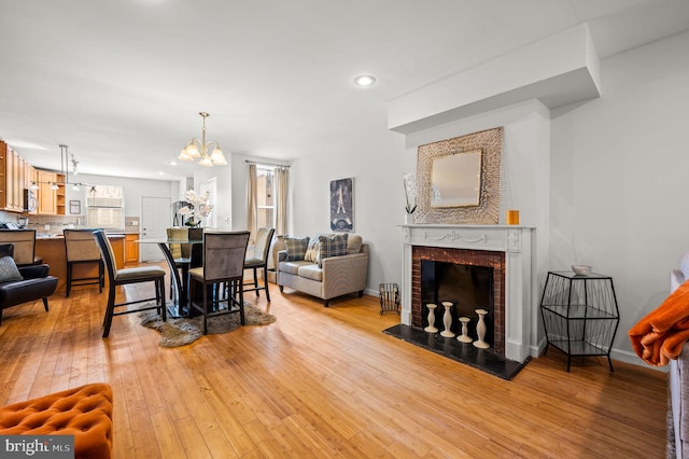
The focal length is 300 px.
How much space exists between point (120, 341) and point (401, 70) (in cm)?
367

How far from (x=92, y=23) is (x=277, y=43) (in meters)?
1.24

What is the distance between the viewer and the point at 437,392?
2.04 meters

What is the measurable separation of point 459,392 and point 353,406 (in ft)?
2.42

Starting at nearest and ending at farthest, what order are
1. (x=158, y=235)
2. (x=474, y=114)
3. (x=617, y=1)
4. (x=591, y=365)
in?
(x=617, y=1) → (x=591, y=365) → (x=474, y=114) → (x=158, y=235)

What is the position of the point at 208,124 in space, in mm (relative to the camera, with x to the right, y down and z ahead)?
(-1883, -1451, 4145)

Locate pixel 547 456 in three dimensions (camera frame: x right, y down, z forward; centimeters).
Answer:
(100, 112, 148)

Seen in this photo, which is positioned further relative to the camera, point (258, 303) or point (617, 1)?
point (258, 303)

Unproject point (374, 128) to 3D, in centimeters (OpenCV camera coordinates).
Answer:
(45, -151, 451)

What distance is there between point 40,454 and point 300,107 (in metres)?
3.46

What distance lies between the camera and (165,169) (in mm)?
7434

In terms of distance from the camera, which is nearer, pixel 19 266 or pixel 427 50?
pixel 427 50

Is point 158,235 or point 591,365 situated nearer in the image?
point 591,365

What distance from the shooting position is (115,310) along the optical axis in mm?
3889

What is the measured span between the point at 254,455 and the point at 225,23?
2.66 meters

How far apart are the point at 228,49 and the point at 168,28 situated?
419 mm

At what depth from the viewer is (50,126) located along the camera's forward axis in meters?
4.23

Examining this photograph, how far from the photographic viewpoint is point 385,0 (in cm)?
190

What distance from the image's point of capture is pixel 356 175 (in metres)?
4.87

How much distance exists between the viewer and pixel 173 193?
9273 millimetres

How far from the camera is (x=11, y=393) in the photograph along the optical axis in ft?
6.57

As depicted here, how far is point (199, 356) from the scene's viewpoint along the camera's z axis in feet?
8.45

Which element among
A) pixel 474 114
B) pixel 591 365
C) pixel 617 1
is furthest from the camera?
pixel 474 114
